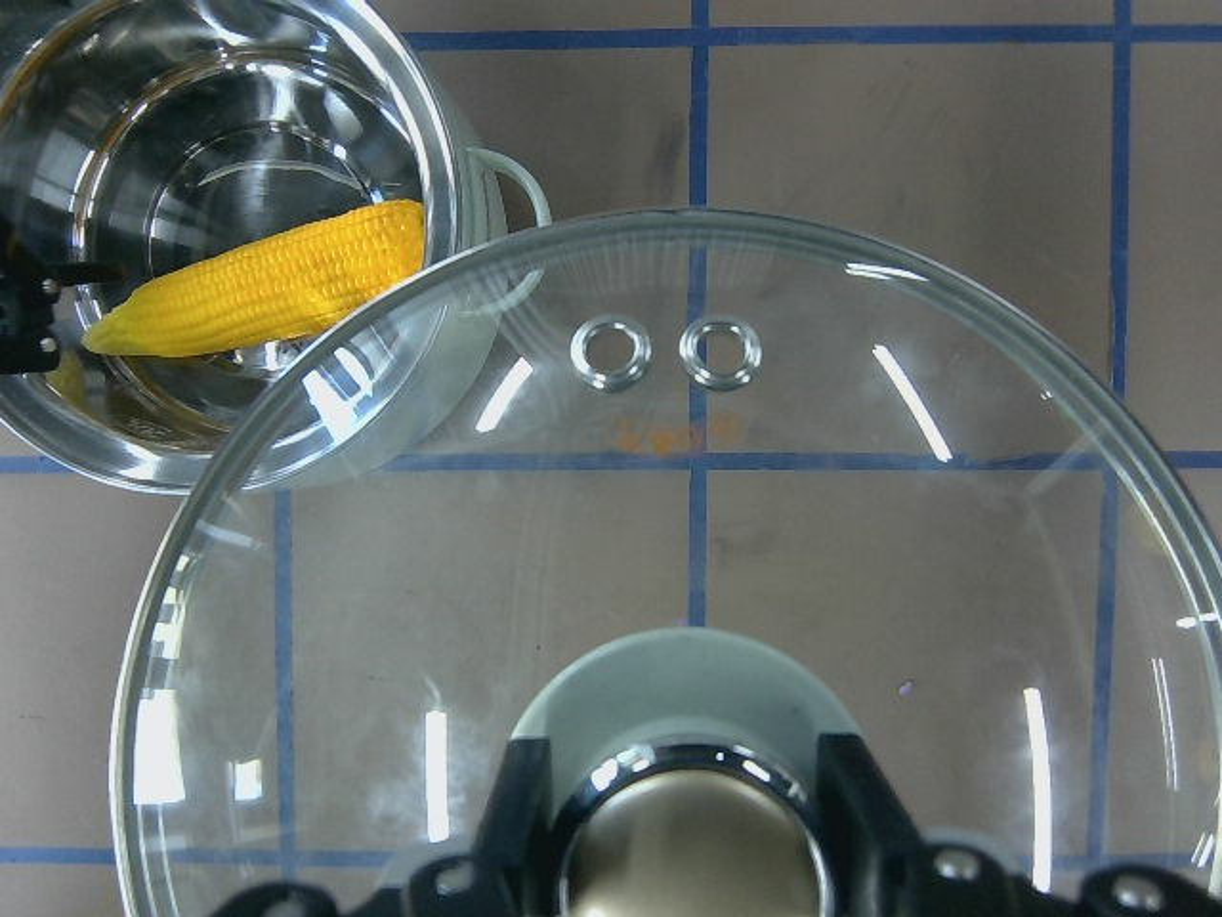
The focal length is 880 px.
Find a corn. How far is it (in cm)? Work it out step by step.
Pixel: (287, 285)
Edge pixels: (242, 245), (273, 340)
Size in the image = sqrt((273 - 242)^2 + (340 - 245)^2) = 100 px
Real size: about 4.6 cm
Depth = focal length * real size / size in the image = 880 * 4.6 / 100 = 40.5 cm
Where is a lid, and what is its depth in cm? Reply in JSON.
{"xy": [999, 650], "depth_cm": 44.5}
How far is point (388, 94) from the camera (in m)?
0.374
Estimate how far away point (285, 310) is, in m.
0.419
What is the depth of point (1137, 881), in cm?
10.2
